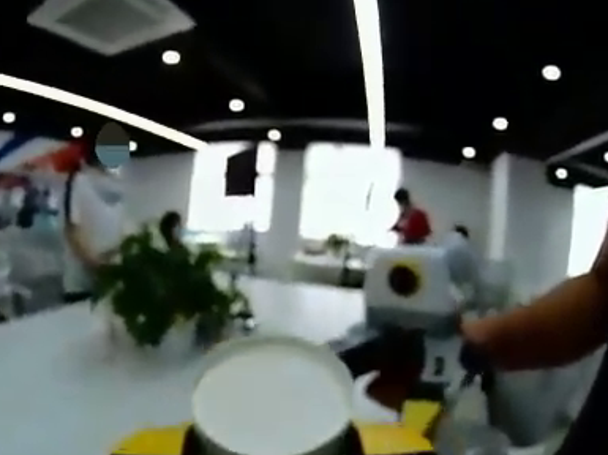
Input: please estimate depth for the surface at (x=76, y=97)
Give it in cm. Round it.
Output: 305 cm.
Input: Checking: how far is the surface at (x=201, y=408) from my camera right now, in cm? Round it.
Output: It's about 9 cm away.
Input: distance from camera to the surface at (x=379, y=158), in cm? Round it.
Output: Estimated at 524 cm.
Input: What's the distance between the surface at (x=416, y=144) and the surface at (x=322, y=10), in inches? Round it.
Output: I'd say 126 in.
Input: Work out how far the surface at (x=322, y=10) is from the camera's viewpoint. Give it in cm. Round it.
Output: 239 cm or so.
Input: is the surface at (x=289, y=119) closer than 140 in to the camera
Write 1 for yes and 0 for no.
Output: 0
